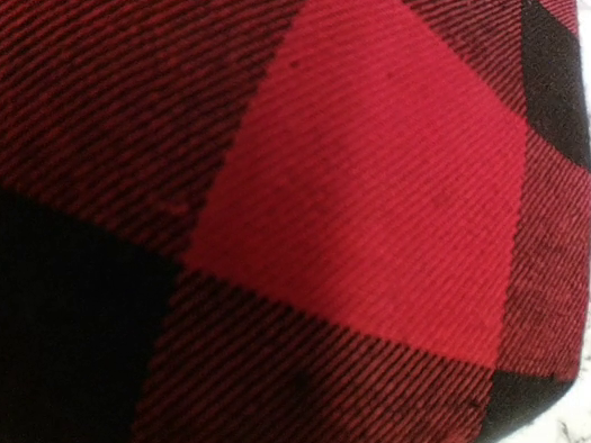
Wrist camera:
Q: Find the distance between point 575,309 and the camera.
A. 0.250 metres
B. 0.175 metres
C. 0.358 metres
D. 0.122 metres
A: D
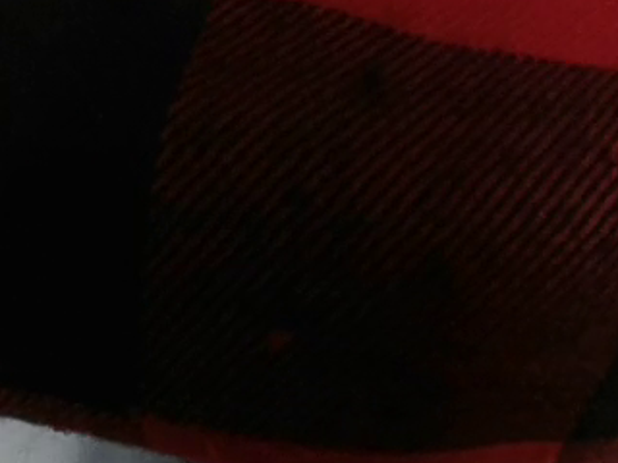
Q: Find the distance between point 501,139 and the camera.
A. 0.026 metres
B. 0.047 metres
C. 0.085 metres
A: B
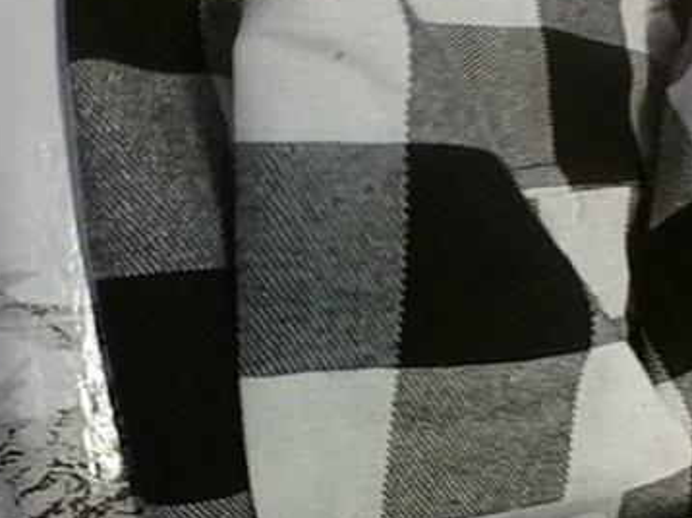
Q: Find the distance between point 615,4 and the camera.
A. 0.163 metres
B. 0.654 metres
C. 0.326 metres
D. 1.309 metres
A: A
